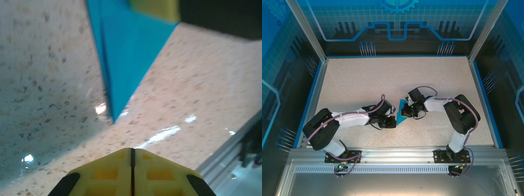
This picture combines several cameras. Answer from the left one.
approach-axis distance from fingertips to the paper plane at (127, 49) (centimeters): 3.9
